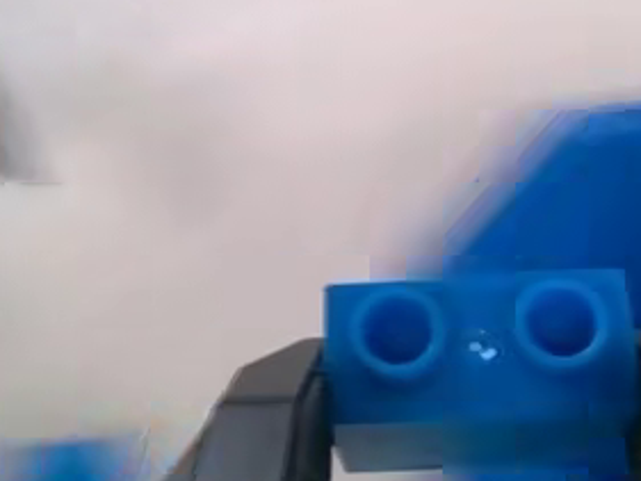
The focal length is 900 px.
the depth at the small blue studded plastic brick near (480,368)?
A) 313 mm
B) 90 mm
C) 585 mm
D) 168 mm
B
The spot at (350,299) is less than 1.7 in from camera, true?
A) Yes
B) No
B
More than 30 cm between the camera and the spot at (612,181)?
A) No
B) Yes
A
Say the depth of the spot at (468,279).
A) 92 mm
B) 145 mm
A
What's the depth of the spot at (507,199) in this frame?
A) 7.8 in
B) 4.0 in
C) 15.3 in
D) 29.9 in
A
